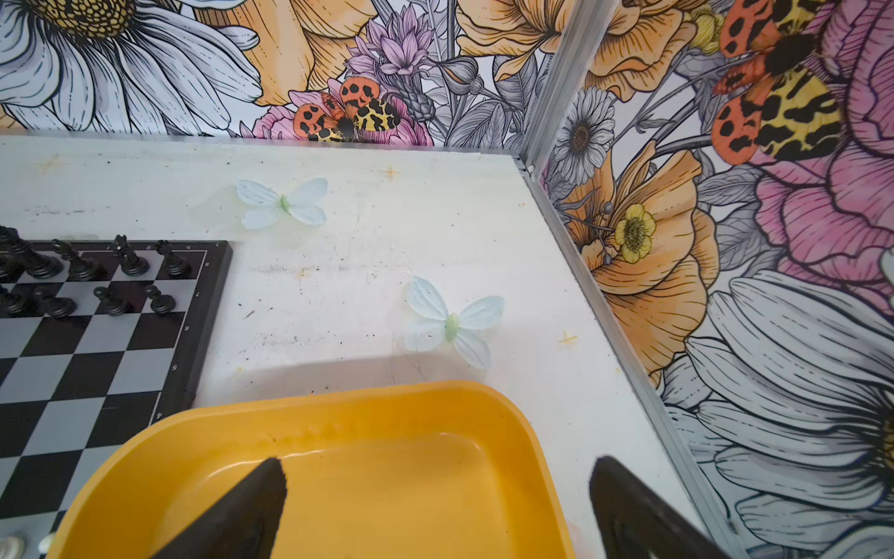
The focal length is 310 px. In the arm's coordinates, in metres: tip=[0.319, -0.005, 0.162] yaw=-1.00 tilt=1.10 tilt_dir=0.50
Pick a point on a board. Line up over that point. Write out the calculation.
Board: at (98, 373)
Where the gripper would land: (403, 511)
Offset right in the picture ~ -0.227 m
Offset up in the picture ~ 0.078 m
Picture right, in the arm's axes = (cos(yaw), sin(yaw)) = (cos(-1.00), sin(-1.00)) = (0.540, -0.841)
Picture up, in the arm's axes = (-sin(yaw), cos(yaw)) = (0.841, 0.540)
Move = offset right * picture right + offset up * picture up = -0.227 * (0.540, -0.841) + 0.078 * (0.841, 0.540) = (-0.057, 0.233) m
New position = tip + move = (0.319, -0.005) + (-0.057, 0.233) = (0.262, 0.228) m
Distance to move = sqrt((-0.057)**2 + 0.233**2) = 0.240 m
Lined up before the move (within 0.02 m)? 0.240 >= 0.02, so no
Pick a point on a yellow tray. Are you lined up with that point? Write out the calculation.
Yellow tray: at (417, 474)
Where the gripper would land: (403, 511)
Offset right in the picture ~ 0.009 m
Offset up in the picture ~ 0.022 m
Picture right, in the arm's axes = (cos(yaw), sin(yaw)) = (cos(-1.00), sin(-1.00)) = (0.540, -0.841)
Picture up, in the arm's axes = (-sin(yaw), cos(yaw)) = (0.841, 0.540)
Move = offset right * picture right + offset up * picture up = 0.009 * (0.540, -0.841) + 0.022 * (0.841, 0.540) = (0.023, 0.004) m
New position = tip + move = (0.319, -0.005) + (0.023, 0.004) = (0.342, -0.001) m
Distance to move = sqrt(0.023**2 + 0.004**2) = 0.023 m
Lined up (within 0.02 m)? 0.023 >= 0.02, so no
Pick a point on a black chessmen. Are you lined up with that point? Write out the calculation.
Black chessmen: at (135, 266)
Where the gripper would land: (403, 511)
Offset right in the picture ~ -0.241 m
Offset up in the picture ~ 0.165 m
Picture right, in the arm's axes = (cos(yaw), sin(yaw)) = (cos(-1.00), sin(-1.00)) = (0.540, -0.841)
Picture up, in the arm's axes = (-sin(yaw), cos(yaw)) = (0.841, 0.540)
Move = offset right * picture right + offset up * picture up = -0.241 * (0.540, -0.841) + 0.165 * (0.841, 0.540) = (0.009, 0.292) m
New position = tip + move = (0.319, -0.005) + (0.009, 0.292) = (0.328, 0.287) m
Distance to move = sqrt(0.009**2 + 0.292**2) = 0.292 m
Lined up (within 0.02 m)? 0.292 >= 0.02, so no
